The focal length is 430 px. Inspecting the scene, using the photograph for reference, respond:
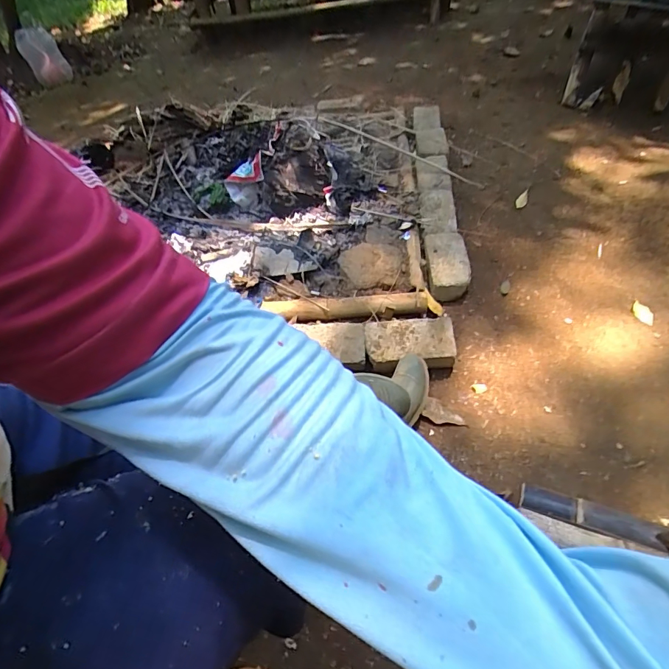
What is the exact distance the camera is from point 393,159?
1585mm

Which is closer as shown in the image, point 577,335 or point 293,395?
point 293,395

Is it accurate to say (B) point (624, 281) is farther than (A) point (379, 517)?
Yes

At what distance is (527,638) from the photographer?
0.140m

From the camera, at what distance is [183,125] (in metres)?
2.038

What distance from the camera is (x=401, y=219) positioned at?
4.420 feet

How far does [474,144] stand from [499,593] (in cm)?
191.0

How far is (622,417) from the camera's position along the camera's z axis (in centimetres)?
94.9

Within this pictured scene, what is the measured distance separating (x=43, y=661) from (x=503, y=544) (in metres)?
0.250

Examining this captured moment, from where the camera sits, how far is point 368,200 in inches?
56.62

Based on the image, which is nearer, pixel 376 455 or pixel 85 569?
pixel 376 455

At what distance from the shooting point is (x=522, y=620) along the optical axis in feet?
0.468

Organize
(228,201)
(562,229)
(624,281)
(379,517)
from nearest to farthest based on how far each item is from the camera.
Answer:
(379,517) < (624,281) < (562,229) < (228,201)

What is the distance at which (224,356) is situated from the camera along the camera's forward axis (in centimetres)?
20.5

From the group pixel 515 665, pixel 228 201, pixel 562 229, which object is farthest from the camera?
pixel 228 201

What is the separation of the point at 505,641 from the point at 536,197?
59.96 inches

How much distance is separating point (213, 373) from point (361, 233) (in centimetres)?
121.9

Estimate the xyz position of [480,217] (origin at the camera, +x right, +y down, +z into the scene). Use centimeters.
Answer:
(47.4, -37.8, 139.8)

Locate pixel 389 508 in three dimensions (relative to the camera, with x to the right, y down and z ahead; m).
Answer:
(0.022, 0.069, 0.173)

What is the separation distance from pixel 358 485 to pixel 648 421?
1.021 meters

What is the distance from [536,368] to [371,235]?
61.5cm

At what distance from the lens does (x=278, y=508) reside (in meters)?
0.180

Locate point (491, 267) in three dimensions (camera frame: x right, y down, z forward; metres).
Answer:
(0.463, -0.196, 1.271)
